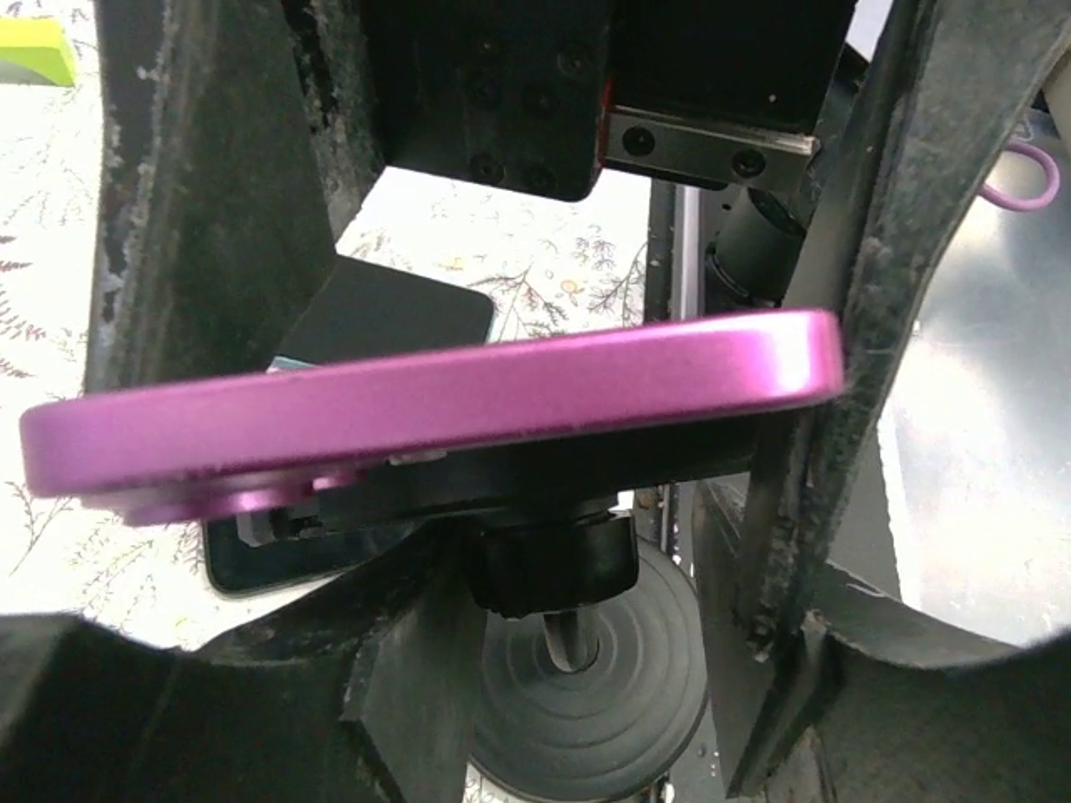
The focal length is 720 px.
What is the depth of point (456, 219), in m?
0.423
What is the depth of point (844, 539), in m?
0.368
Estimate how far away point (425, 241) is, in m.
0.410
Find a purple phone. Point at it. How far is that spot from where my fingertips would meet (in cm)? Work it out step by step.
Where the fingertips would meet: pixel (602, 499), depth ≈ 14.9 cm
Purple phone: pixel (211, 447), depth ≈ 5.4 cm
Forward = object depth - fingertip depth = 5.4 - 14.9 = -9.5 cm
Right of the fingertips ≈ -2.8 cm
Down from the fingertips ≈ -1.6 cm
Distance = √(forward² + right² + down²) = √((-9.5)² + (-2.8)² + (-1.6)²) = 10.0 cm
